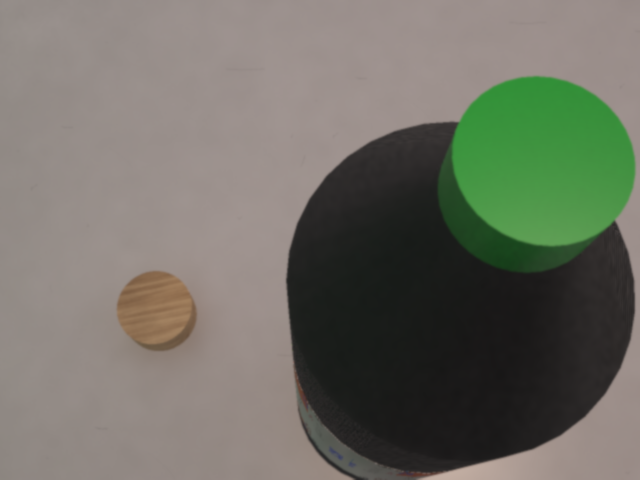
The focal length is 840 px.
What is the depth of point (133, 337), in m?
0.421
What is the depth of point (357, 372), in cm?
19.2
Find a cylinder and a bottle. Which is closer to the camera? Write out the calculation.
Cylinder: at (157, 311), depth: about 42.5 cm
Bottle: at (464, 284), depth: about 16.0 cm
Compare the depths: 16.0 < 42.5
Closer to the camera: bottle
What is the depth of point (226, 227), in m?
0.461
